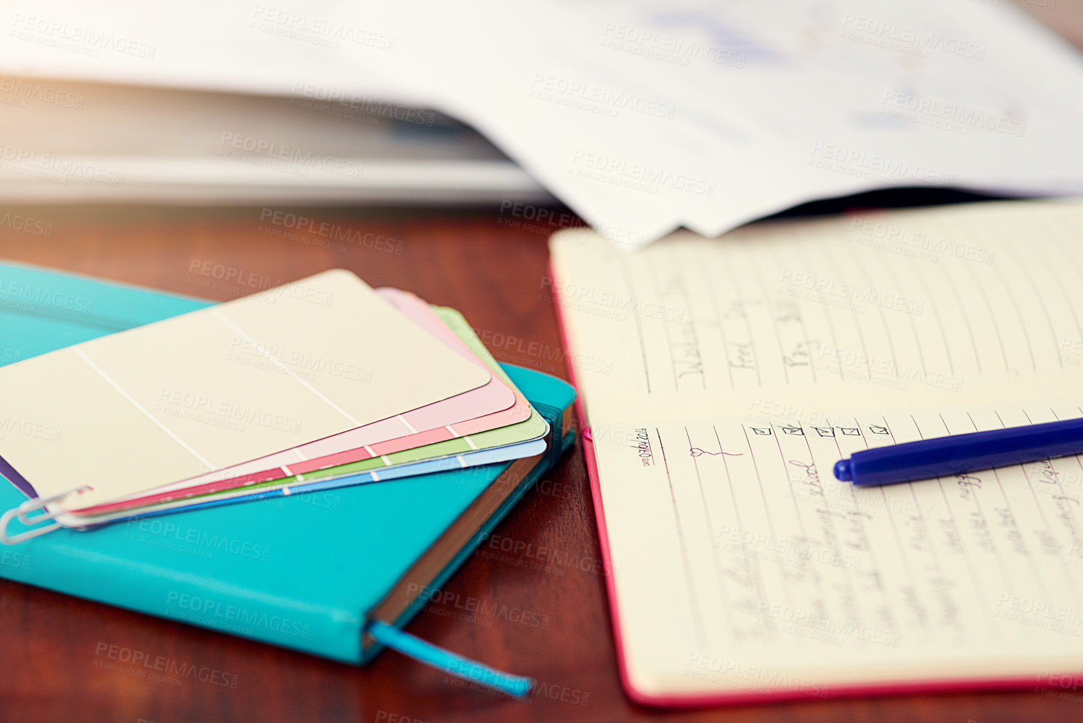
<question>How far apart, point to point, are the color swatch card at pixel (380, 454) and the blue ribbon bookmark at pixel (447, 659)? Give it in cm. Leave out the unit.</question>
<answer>5.6</answer>
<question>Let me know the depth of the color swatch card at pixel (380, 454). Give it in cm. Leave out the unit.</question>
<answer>29.7</answer>
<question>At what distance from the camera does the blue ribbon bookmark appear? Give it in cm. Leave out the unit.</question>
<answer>26.1</answer>
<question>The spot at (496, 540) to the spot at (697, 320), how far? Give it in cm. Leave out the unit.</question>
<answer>10.7</answer>
